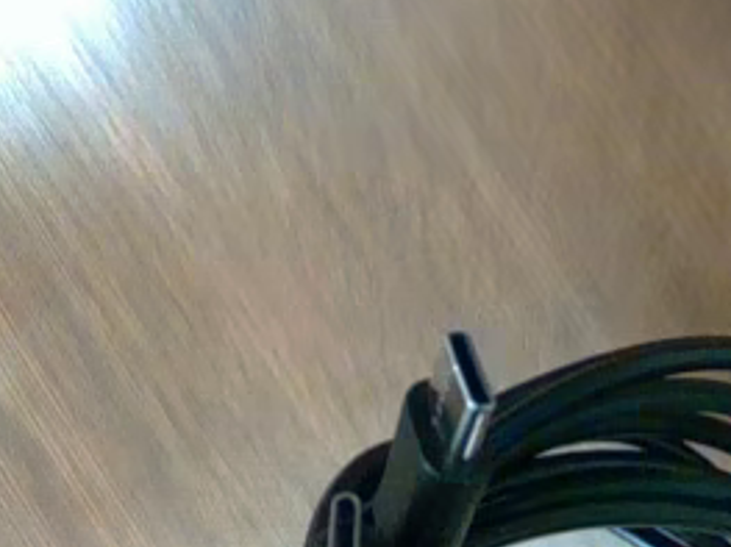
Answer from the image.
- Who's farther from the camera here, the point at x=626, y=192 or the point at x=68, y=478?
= point at x=68, y=478
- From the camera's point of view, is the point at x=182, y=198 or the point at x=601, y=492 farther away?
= point at x=182, y=198
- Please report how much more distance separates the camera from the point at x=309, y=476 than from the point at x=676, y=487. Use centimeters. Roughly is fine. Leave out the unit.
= 8
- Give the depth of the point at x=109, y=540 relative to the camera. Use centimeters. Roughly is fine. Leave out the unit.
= 24
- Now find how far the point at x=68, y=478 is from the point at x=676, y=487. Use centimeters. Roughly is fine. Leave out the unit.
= 17
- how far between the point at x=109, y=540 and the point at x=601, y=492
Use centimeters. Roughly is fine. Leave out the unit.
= 16
